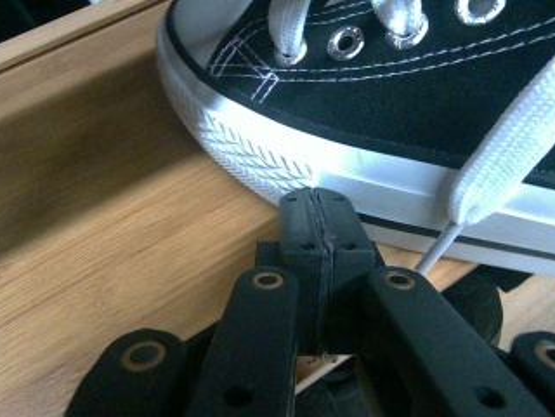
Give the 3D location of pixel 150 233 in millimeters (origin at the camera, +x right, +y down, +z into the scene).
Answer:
(-44, 9, 129)

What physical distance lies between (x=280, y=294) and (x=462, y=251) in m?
0.05

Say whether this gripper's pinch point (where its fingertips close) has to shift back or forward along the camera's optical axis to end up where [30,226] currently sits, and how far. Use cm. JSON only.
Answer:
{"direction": "forward", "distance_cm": 2.4}

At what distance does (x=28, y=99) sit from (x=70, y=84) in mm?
21

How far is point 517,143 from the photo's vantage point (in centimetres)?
8.6

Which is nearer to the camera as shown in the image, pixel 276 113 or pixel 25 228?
pixel 276 113

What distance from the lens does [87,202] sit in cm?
14.0

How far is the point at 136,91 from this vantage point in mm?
173

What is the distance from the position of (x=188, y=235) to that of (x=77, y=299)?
40mm

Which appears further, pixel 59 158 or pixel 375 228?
pixel 59 158

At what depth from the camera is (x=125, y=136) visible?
0.16 metres

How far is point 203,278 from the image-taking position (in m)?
0.12

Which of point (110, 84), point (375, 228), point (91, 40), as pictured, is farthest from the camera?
point (91, 40)

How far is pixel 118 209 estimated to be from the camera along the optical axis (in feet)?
0.45

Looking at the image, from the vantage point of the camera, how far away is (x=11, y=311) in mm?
120

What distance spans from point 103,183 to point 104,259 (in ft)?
0.11

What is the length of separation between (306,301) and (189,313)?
0.154 ft

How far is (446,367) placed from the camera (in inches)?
2.03

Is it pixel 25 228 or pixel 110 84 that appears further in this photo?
pixel 110 84

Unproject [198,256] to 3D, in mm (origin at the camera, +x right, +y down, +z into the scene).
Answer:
(-25, 15, 121)

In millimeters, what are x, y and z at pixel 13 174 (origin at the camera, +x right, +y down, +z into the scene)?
(-109, -14, 154)

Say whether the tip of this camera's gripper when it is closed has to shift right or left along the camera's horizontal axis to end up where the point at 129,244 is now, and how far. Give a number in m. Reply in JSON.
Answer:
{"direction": "left", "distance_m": 0.059}

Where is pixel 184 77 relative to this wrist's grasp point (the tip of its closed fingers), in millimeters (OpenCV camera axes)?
(-40, -51, 11)

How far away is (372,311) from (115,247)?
9.3cm

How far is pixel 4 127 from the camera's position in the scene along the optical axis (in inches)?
6.73

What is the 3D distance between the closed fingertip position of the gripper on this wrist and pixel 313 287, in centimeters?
3.7

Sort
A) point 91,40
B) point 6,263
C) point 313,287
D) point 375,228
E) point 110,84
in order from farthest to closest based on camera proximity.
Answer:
point 91,40 → point 110,84 → point 6,263 → point 375,228 → point 313,287
